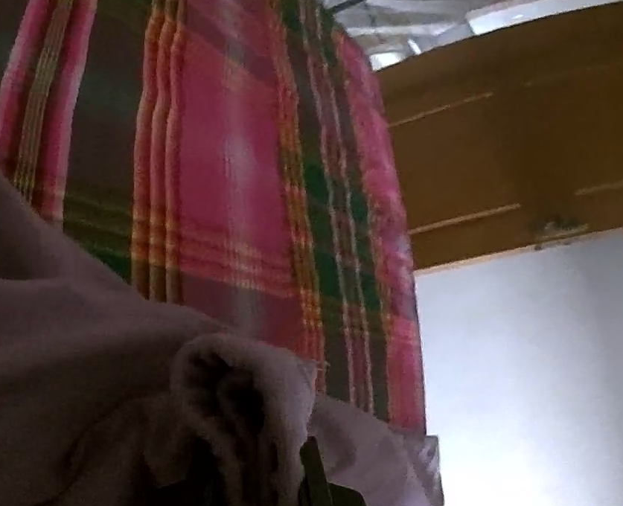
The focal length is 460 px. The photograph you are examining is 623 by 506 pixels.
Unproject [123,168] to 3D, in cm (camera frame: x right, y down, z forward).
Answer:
(-9.0, -4.4, 20.9)

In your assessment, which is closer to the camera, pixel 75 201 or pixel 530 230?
pixel 75 201

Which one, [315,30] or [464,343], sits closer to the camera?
[315,30]

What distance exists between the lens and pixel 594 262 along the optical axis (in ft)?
4.442

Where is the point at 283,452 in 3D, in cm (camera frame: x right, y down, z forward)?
(-0.6, 4.6, 9.9)

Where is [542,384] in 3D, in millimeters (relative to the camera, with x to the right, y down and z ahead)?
(778, 401, 1347)

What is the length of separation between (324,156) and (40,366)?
0.329 metres

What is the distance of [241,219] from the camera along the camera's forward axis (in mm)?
280

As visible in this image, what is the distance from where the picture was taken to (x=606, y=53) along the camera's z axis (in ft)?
4.581

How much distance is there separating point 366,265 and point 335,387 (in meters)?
0.138

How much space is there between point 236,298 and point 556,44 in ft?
6.158

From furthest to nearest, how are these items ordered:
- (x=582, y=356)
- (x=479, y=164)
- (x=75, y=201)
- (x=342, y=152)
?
(x=479, y=164)
(x=582, y=356)
(x=342, y=152)
(x=75, y=201)

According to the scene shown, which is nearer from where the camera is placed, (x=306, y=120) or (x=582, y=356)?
(x=306, y=120)

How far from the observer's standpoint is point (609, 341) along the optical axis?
4.144 feet

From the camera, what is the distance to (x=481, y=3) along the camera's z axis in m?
1.645

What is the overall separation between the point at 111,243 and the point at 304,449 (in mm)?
135

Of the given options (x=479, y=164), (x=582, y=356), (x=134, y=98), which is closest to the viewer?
(x=134, y=98)

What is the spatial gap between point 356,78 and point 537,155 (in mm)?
1102

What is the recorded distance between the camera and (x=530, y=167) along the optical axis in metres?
1.398

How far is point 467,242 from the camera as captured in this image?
1.419 m

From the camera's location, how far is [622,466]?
1123mm

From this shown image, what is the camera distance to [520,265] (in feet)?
4.898

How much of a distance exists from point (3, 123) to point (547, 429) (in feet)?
5.184
